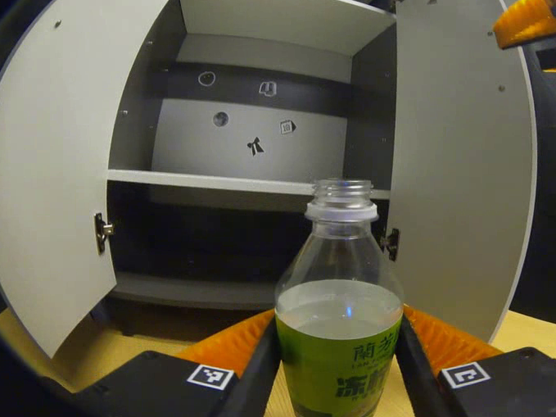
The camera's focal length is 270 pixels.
Distance of the spot at pixel (453, 302) from the lens?
Answer: ~0.256 m
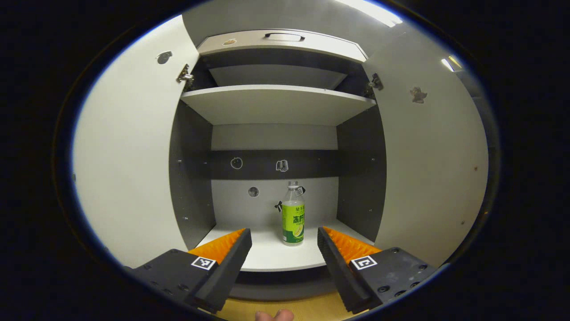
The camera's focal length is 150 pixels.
Distance of the spot at pixel (244, 151) from the lens?
Answer: ~0.486 m
